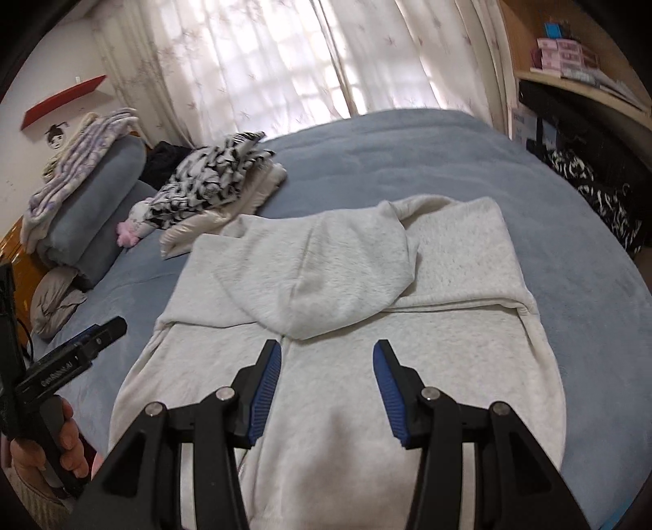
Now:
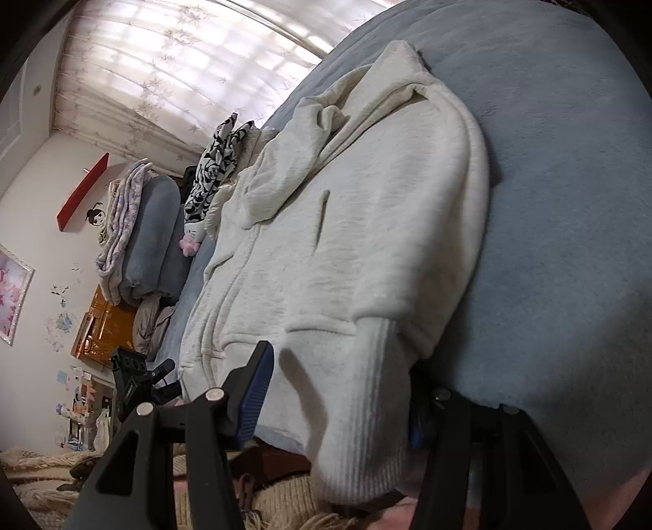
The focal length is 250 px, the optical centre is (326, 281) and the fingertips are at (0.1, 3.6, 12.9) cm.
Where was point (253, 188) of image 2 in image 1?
[302, 295]
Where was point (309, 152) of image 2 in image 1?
[384, 290]
